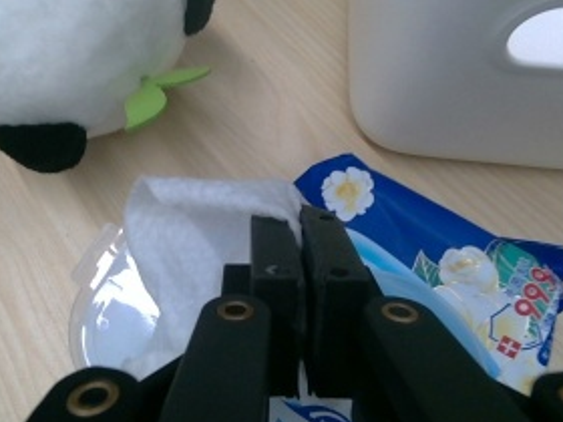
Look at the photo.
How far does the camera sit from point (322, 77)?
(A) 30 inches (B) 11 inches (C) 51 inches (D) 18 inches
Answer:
(B)
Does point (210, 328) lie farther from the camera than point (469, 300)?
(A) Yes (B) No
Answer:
(B)
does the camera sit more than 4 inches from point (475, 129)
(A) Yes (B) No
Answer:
(A)
